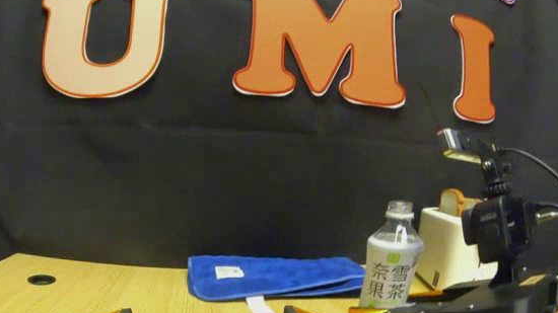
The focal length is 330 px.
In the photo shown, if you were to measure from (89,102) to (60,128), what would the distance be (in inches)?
3.47

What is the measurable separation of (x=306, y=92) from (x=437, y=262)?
454 millimetres

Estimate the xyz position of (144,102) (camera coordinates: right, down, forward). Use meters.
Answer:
(-0.262, -0.126, 0.596)

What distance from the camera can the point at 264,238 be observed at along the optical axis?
2.131ft

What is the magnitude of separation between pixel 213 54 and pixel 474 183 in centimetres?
68.7

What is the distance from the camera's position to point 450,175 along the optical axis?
686mm

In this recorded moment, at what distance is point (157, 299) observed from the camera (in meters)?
0.48

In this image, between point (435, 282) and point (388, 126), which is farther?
point (388, 126)

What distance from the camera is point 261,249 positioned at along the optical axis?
0.65 meters

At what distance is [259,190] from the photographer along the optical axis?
64.0 centimetres

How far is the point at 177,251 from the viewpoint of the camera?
629 millimetres

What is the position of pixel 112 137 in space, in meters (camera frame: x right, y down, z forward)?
(-0.331, -0.049, 0.587)

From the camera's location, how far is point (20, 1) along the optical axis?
1.617 ft

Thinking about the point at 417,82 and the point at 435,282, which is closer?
the point at 435,282

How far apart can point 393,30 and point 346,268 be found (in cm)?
56.5

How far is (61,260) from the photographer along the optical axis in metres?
0.57

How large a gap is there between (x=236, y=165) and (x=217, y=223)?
0.14 meters

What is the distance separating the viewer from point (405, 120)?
0.66 metres

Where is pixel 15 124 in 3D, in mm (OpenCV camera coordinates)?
(-546, -92, 518)

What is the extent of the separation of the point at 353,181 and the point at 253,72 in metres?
0.32

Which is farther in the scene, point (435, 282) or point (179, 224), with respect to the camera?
point (179, 224)
